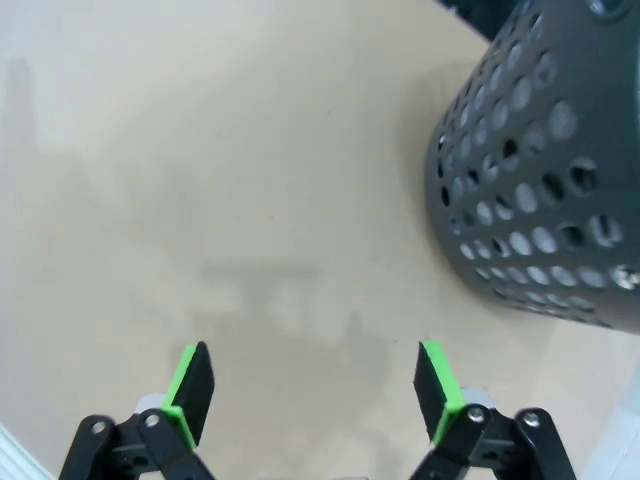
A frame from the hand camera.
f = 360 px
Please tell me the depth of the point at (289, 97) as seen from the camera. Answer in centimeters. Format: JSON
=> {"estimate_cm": 28.1}
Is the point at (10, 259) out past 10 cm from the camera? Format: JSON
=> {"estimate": true}
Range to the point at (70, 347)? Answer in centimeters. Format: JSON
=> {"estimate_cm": 22.4}
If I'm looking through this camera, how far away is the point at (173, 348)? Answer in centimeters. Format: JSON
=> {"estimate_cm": 24.2}
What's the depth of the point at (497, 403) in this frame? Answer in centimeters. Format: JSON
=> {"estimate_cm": 28.8}
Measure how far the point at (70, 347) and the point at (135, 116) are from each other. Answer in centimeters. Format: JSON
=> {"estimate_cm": 18.9}
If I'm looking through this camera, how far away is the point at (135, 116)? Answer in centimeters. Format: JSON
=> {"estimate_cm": 25.4}
